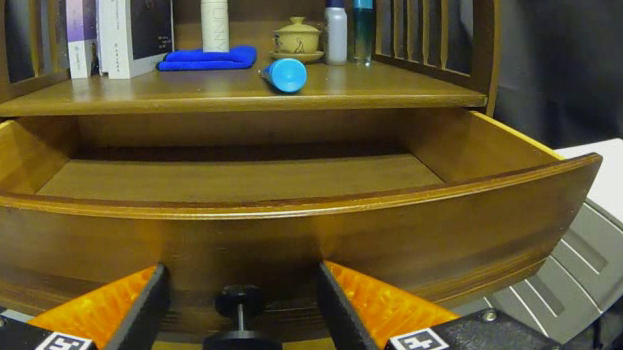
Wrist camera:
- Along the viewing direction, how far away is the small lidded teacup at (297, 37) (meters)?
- Approx. 0.456 meters.
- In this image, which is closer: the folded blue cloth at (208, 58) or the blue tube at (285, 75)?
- The blue tube.
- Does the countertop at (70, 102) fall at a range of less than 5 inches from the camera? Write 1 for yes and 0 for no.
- 0
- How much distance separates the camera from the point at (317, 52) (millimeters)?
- Approx. 488 millimeters.
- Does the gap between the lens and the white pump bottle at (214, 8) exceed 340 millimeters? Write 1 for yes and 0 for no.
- 1
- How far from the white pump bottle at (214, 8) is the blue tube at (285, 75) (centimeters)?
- Approx. 28.0 centimeters.
